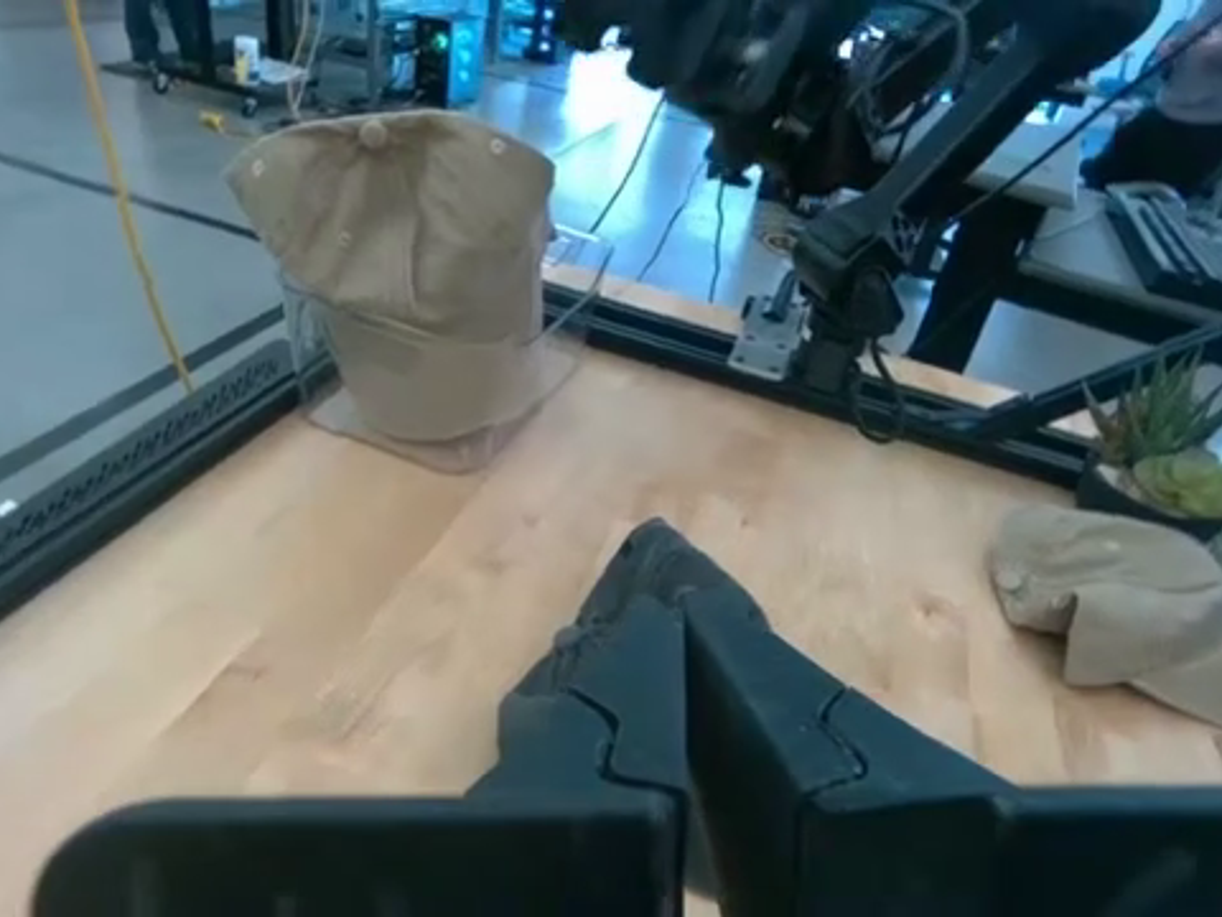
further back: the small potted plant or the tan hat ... The small potted plant.
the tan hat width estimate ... 17.1 centimetres.
